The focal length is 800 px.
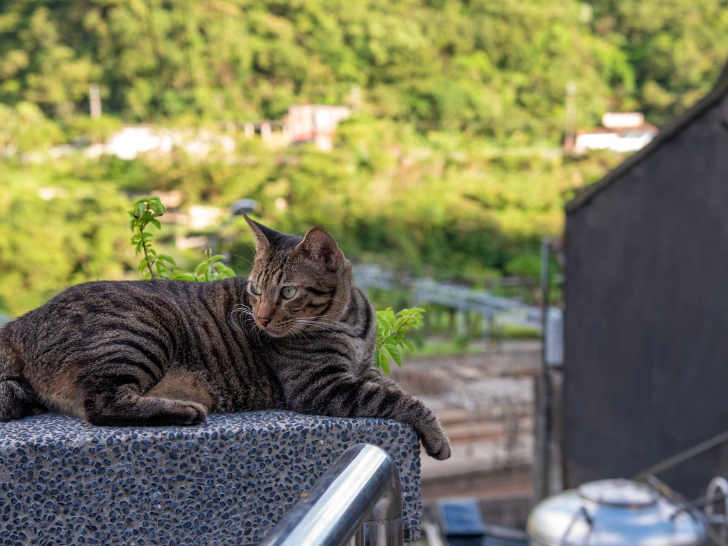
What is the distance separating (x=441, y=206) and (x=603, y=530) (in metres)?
22.6

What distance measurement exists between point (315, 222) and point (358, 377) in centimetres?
2254

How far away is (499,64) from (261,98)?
11.1 meters

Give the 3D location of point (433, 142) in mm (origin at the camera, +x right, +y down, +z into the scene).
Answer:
(2484, -4679, 28796)

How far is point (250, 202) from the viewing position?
465 centimetres

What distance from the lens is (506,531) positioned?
6300 millimetres

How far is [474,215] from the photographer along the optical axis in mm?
26780

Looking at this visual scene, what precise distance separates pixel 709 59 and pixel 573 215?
29892mm

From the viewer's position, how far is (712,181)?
5.71 m

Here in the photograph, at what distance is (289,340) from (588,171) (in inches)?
1131

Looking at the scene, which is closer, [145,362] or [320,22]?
[145,362]

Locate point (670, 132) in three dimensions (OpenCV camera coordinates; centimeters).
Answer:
(234, -107, 610)

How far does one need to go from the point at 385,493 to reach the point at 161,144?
2421 cm

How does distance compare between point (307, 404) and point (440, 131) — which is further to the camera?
point (440, 131)

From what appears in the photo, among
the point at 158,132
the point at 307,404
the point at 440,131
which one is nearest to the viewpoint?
the point at 307,404

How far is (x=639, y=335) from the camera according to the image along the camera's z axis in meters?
6.57

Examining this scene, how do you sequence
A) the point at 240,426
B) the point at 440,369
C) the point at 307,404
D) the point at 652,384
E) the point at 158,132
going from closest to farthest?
1. the point at 240,426
2. the point at 307,404
3. the point at 652,384
4. the point at 440,369
5. the point at 158,132

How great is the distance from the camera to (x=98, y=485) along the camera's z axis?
43.3 inches

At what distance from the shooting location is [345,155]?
2586 centimetres

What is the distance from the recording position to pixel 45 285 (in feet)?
52.4

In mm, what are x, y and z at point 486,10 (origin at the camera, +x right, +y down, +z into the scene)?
(5119, -11001, 33560)

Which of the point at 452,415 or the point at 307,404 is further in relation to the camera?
the point at 452,415

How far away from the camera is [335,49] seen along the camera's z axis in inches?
1166
